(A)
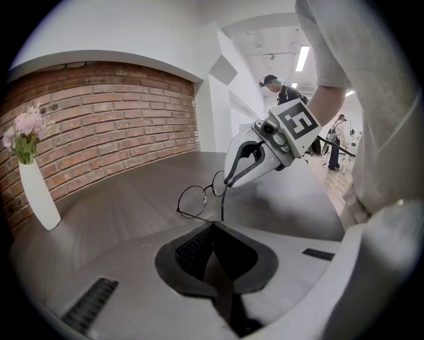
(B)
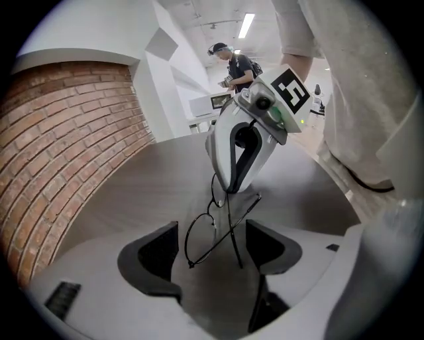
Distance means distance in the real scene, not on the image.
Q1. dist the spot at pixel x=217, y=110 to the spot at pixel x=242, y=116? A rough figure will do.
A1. 138 centimeters

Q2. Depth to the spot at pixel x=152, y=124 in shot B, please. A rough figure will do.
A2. 76 centimeters

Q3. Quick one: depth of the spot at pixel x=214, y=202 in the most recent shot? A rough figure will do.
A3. 17 centimeters

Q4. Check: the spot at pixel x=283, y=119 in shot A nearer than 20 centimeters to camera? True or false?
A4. true

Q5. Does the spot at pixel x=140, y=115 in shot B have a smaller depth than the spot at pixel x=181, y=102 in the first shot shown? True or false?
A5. true

